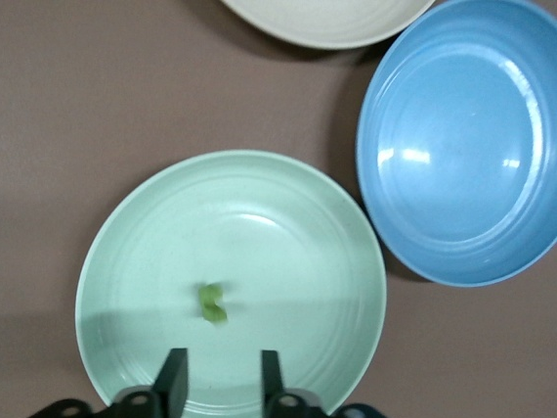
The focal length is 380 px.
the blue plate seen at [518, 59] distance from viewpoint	27 cm.
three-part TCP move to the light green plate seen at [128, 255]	Left by 6 cm; up by 5 cm; forward by 7 cm.
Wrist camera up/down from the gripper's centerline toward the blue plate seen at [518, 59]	Up.
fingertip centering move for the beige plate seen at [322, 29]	Right by 6 cm; up by 19 cm.
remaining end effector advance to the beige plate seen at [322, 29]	9 cm.
